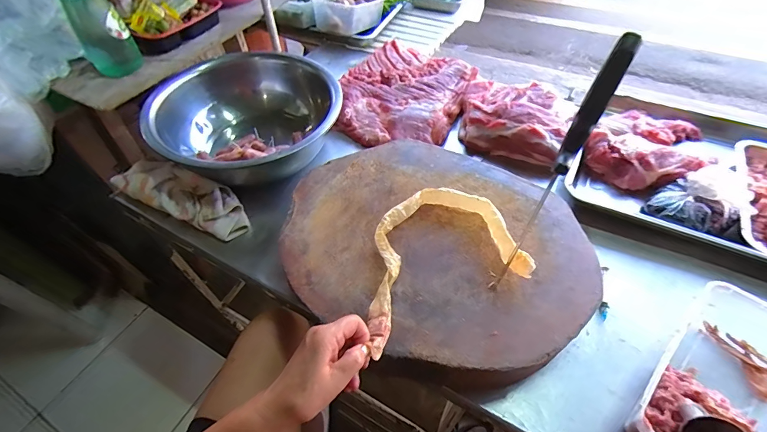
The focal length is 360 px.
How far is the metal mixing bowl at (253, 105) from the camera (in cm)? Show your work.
Endpoints: (139, 115), (339, 115)
Actual span ≈ 42.5 cm
Apparent span = 339 - 139 = 200 px
Distance = focal length × actual span / apparent span = 360 × 42.5 / 200 = 76.5 cm
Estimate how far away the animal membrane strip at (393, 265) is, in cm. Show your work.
Endpoints: (365, 344), (530, 254)
Actual span ≈ 25.8 cm
Apparent span = √((530 - 365)² + (344 - 254)²) = 188 px
Distance = focal length × actual span / apparent span = 360 × 25.8 / 188 = 49.4 cm
